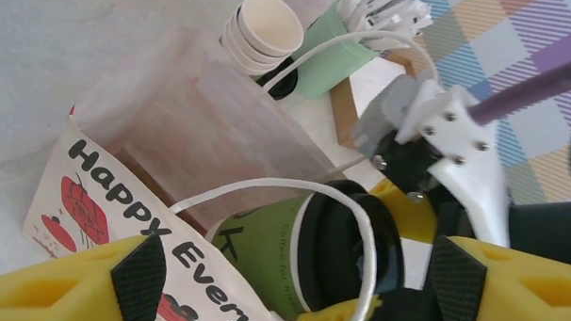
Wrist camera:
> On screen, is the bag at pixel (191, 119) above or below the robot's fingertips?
above
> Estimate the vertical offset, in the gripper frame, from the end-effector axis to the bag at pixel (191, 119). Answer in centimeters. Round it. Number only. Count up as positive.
-7
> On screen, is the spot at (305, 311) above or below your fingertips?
below
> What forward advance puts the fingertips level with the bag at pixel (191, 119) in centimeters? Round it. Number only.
21
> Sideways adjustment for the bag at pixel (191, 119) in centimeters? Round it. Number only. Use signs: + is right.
-9
